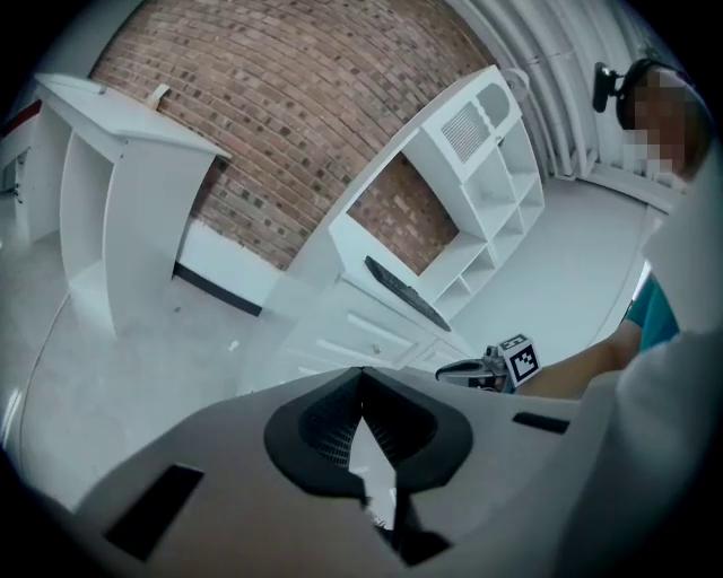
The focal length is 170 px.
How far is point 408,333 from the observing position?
0.446m

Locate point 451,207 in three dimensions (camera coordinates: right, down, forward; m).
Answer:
(0.523, -0.451, 0.838)

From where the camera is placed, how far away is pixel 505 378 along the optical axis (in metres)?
0.223

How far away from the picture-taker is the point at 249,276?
2.885 feet

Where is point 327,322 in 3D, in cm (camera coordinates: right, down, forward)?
(-6.7, 7.5, 35.5)

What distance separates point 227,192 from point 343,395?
1.001m

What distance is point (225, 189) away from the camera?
639mm

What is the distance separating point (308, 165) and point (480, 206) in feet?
3.459

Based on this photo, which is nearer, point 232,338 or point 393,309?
point 393,309

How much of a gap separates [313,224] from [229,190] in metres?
0.464

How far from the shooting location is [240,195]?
26.79 inches

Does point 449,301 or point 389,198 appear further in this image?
point 449,301

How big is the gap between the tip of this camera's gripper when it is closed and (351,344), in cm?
31.8

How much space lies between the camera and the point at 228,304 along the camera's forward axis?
894 mm

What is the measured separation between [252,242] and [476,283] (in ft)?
4.628

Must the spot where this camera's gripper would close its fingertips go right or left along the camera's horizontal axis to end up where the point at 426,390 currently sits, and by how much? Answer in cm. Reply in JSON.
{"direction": "right", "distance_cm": 2.4}

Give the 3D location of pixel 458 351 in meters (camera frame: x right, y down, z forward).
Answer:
(0.404, 0.263, 0.608)

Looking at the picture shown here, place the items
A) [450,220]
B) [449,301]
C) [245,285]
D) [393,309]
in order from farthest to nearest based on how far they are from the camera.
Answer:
[449,301] → [450,220] → [245,285] → [393,309]

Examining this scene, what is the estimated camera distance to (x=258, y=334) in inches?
27.94

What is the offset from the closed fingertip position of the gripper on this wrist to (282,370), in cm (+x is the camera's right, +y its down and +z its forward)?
(-21.1, 17.4, 30.1)

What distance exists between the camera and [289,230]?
0.842 metres

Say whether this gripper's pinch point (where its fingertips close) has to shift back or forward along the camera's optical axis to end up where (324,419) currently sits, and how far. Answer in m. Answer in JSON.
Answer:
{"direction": "back", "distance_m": 0.045}

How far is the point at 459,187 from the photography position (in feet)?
2.057

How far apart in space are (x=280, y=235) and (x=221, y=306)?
1.811ft

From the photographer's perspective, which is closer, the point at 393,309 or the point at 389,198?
the point at 393,309

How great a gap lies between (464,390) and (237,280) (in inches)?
43.11

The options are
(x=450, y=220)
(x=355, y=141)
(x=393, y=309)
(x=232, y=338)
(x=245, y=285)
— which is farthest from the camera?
(x=450, y=220)
